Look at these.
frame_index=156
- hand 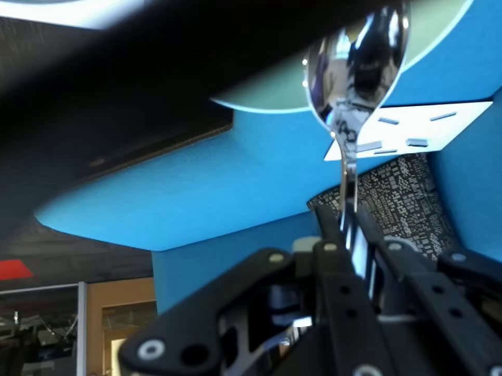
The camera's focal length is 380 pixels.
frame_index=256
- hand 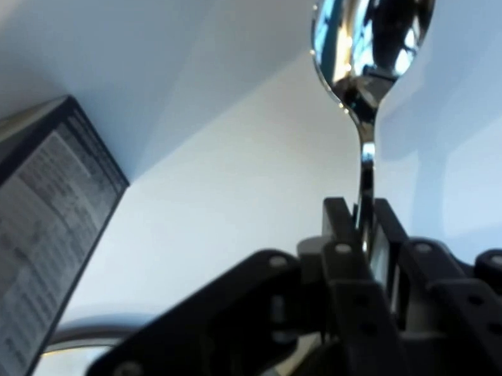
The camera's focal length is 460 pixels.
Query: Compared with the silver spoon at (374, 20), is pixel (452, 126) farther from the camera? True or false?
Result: True
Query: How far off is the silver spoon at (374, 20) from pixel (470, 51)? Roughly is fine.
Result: Roughly 0.05 m
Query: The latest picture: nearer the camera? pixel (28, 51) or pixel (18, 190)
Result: Pixel (18, 190)
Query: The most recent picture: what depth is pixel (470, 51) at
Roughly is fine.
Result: Roughly 0.17 m
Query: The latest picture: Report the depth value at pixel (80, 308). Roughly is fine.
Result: Roughly 0.24 m
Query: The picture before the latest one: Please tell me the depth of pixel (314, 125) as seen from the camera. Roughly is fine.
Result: Roughly 0.81 m
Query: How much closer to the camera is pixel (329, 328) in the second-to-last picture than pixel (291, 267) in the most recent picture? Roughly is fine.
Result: 0.03 m
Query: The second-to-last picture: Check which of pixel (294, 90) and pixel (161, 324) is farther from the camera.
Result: Pixel (294, 90)
